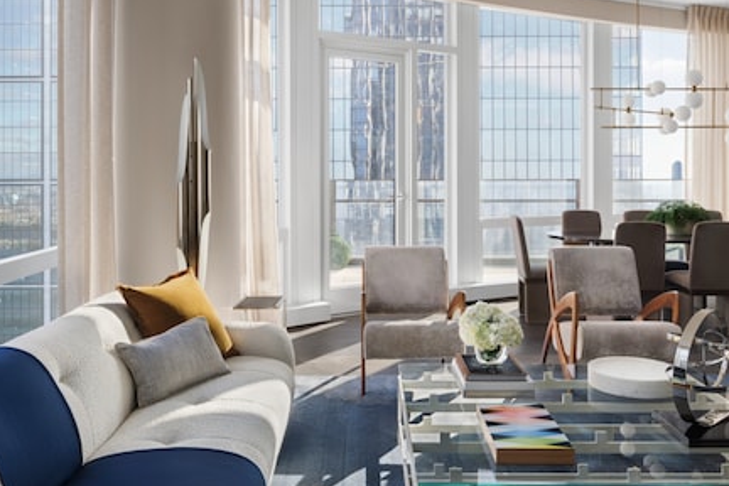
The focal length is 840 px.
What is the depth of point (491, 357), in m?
3.40
